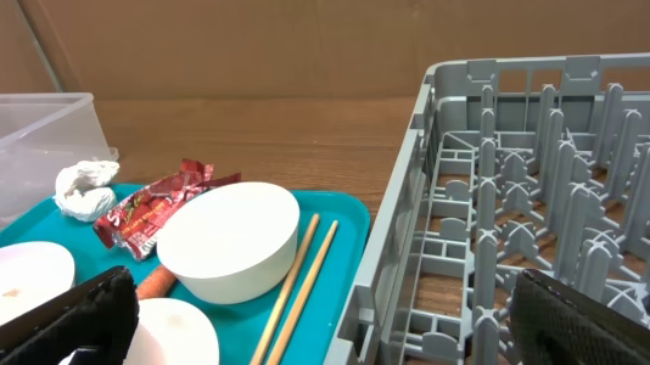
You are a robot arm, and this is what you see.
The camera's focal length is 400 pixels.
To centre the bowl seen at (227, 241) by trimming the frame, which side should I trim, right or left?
right
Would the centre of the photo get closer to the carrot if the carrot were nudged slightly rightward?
yes
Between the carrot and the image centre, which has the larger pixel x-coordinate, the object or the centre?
the centre
